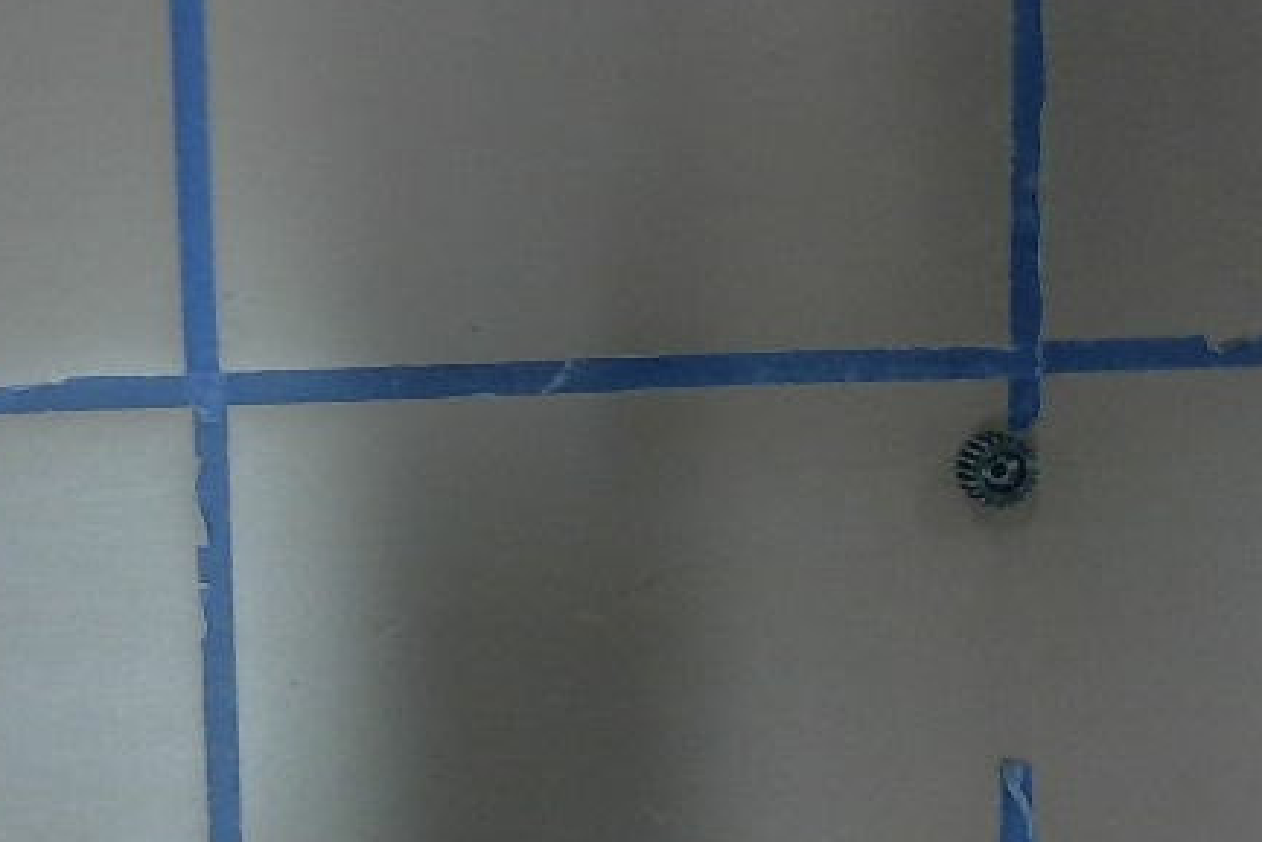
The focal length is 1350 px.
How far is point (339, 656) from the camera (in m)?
0.406
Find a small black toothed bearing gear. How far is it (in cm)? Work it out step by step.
Location: (992, 464)
Endpoints: (954, 469), (1039, 469)
Size in pixels = 1039 − 954 = 85 px
Physical size ≈ 2.5 cm
Distance = focal length × physical size ÷ size in pixels = 1350 × 2.5 ÷ 85 = 39.7 cm
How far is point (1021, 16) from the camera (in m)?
0.395
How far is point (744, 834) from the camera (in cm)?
41.3
